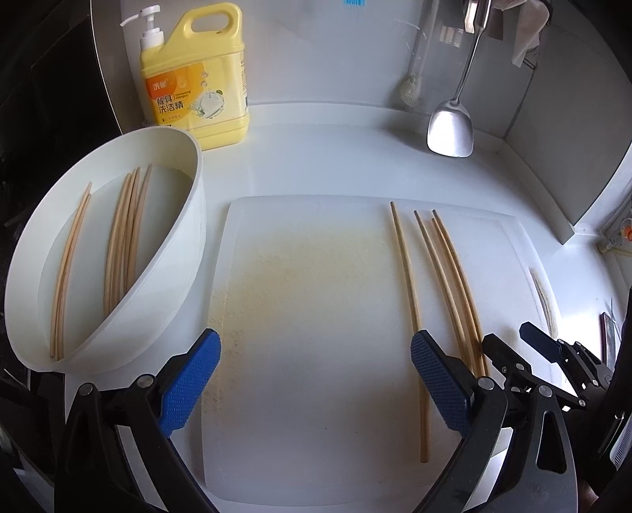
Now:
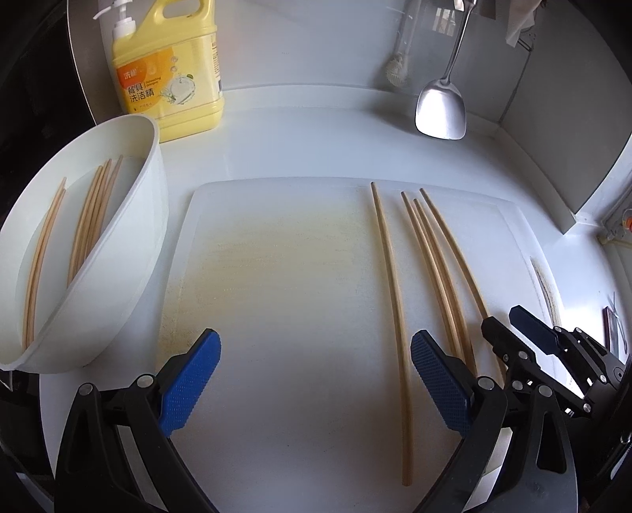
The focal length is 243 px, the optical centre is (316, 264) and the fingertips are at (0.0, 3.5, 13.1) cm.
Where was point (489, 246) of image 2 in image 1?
[491, 258]
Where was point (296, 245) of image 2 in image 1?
[329, 258]
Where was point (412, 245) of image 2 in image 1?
[425, 260]
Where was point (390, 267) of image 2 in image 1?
[409, 278]
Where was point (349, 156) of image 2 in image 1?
[368, 175]
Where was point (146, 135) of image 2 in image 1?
[179, 147]
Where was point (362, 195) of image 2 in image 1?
[383, 214]
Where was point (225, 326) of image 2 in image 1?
[267, 329]
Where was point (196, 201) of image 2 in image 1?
[233, 214]
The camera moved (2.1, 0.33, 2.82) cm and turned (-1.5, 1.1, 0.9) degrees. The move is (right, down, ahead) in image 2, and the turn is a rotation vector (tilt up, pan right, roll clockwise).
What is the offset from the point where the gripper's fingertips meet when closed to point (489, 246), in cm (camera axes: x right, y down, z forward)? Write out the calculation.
Match in image 1: (491, 258)
Lens distortion: too large to triangulate
Estimated depth ≈ 19.5 cm
Right of the camera ≈ 17.1 cm
Down from the camera ≈ -1.8 cm
From the fingertips = (right, down, depth) − fingertips = (17.1, -1.8, 19.5) − (0.0, 3.5, 13.1) = (17.1, -5.3, 6.4) cm
Between the fingers? no
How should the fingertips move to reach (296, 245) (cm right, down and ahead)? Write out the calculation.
Match in image 1: (329, 258)
Lens distortion: small
Without the rotation = (329, 258) rotated by (1.5, -1.1, -0.9) degrees = (324, 251)
Disparity in x = 324 − 296 = 28 px
Pixels from centre = 324 − 316 = 8 px
Depth = (focal length × move right − pixels from centre × move ahead) / disparity = (243 × 2.1 − 8 × 2.82) / 28 = (510.3 − 22.56) / 28 = 487.74 / 28 = 17.4 cm
Right of the camera = (x − centre x) × depth / focal length = (296 − 316) × 17.4 / 243 = -1.4 cm
Down from the camera = (y − centre y) × depth / focal length = (245 − 264) × 17.4 / 243 = -1.4 cm
From the fingertips = (right, down, depth) − fingertips = (-1.4, -1.4, 17.4) − (0.0, 3.5, 13.1) = (-1.4, -4.9, 4.3) cm
Between the fingers? no
